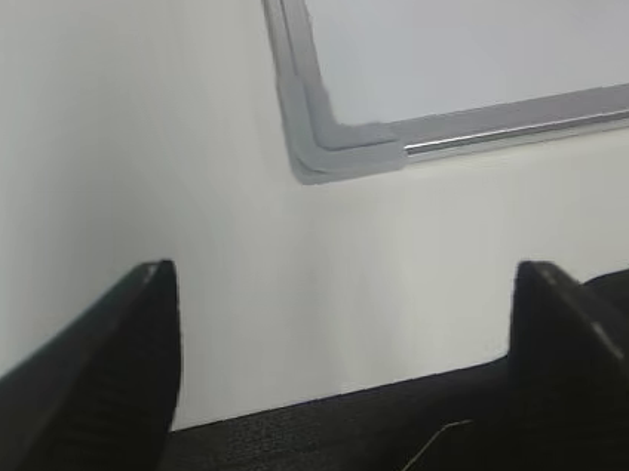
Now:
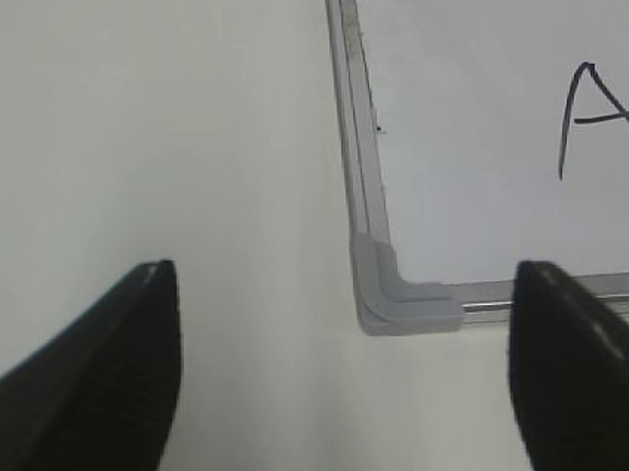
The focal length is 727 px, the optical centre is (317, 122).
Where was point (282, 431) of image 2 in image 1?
[217, 304]
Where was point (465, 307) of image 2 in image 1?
[408, 149]
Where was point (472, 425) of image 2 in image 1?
[420, 273]
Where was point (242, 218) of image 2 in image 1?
[143, 65]
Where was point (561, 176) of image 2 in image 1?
out of view
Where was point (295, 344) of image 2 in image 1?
[223, 207]
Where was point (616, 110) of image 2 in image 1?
out of view
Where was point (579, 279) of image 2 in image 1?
[531, 102]
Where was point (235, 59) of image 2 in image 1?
out of view
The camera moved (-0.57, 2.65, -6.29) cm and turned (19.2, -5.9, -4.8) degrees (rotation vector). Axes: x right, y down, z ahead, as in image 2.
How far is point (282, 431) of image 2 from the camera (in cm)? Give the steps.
Same point in image 1: (217, 304)
Lens distortion: small
Corrected for the turn = (217, 304) rotated by (-19.2, 5.9, 4.8) degrees = (255, 587)
Parallax in y = 587 − 431 = 156 px
Pixels from centre = 587 − 122 = 465 px
Depth = (focal length × move down − pixels from centre × move ahead) ÷ parallax = (727 × 2.65 − 465 × (-6.29)) ÷ 156 = (1926.55 − (-2924.85)) ÷ 156 = 4851.4 ÷ 156 = 31.1 cm
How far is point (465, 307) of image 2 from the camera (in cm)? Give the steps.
Same point in image 1: (408, 149)
Lens distortion: small
Corrected for the turn = (408, 149) rotated by (-19.2, 5.9, 4.8) degrees = (482, 421)
Parallax in y = 421 − 307 = 114 px
Pixels from centre = 421 − 122 = 299 px
Depth = (focal length × move down − pixels from centre × move ahead) ÷ parallax = (727 × 2.65 − 299 × (-6.29)) ÷ 114 = (1926.55 − (-1880.71)) ÷ 114 = 3807.26 ÷ 114 = 33.4 cm
